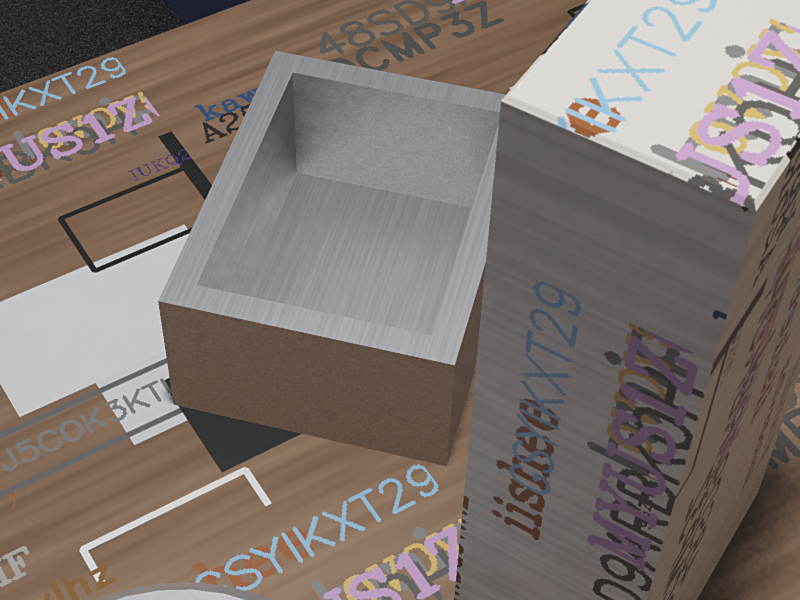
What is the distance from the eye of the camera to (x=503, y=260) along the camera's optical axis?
0.789 feet

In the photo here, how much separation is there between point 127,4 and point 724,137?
1.621 m

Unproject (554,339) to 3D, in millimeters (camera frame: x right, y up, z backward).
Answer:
(24, -6, -247)

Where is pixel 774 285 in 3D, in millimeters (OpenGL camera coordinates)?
(59, 2, -251)

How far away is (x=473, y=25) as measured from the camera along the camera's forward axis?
0.496 metres

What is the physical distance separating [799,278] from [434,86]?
0.163 meters

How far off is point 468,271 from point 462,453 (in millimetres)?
47

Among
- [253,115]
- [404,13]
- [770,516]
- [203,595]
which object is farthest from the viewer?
[404,13]

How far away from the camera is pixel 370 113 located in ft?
1.390

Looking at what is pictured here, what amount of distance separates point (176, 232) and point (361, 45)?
93 millimetres

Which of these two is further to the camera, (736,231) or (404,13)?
(404,13)

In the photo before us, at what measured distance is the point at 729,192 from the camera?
0.206 meters

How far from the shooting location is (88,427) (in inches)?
15.52

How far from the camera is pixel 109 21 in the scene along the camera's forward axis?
5.731ft

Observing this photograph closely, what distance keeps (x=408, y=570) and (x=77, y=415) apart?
93 mm

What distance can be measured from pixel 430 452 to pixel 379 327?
0.040 metres

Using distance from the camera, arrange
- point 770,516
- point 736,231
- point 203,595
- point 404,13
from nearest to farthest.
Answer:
point 736,231 → point 203,595 → point 770,516 → point 404,13

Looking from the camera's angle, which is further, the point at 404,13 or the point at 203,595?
the point at 404,13

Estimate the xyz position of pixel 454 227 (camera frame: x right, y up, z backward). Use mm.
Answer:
(15, 20, -436)

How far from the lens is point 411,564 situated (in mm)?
371

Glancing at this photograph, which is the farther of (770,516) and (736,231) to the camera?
(770,516)

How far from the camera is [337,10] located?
1.637ft

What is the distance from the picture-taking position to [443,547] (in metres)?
0.374
